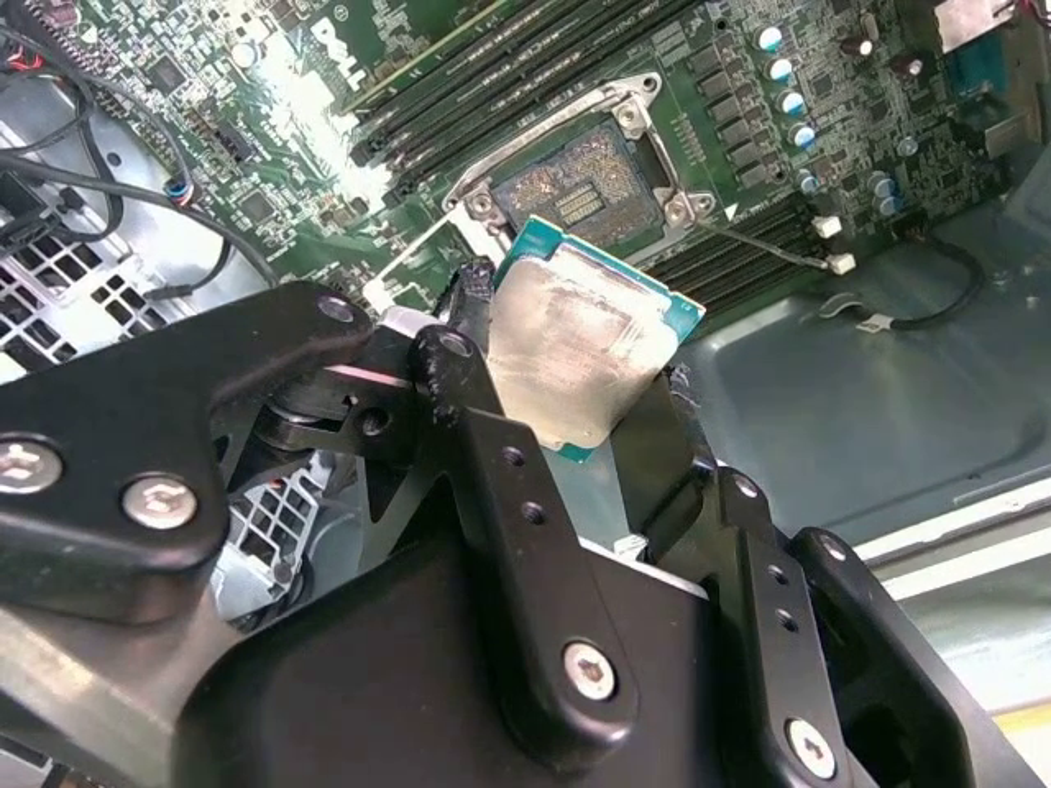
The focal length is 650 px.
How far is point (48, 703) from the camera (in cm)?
5.4
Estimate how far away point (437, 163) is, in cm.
27.0
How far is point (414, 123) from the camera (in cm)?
26.0
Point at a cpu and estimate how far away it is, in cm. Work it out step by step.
Position in the image: (578, 353)
Edge pixels: (492, 302), (643, 387)
Apparent size = sqrt((643 - 492)**2 + (387 - 302)**2) = 173 px
Physical size ~ 4.0 cm
Distance from the camera = focal length * physical size / apparent size = 650 * 4.0 / 173 = 15.0 cm
